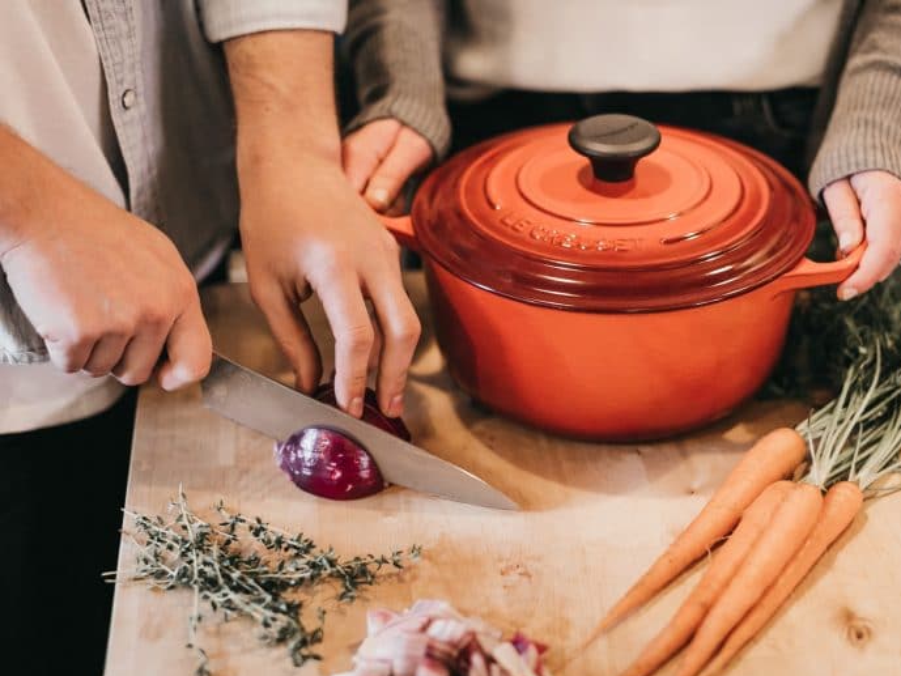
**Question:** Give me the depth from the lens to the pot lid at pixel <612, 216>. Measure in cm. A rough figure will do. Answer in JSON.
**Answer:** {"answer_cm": 87}

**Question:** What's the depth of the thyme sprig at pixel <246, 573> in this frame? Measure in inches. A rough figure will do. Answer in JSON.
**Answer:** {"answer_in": 32}

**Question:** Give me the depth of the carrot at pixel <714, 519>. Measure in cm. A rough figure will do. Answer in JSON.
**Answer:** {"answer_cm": 86}

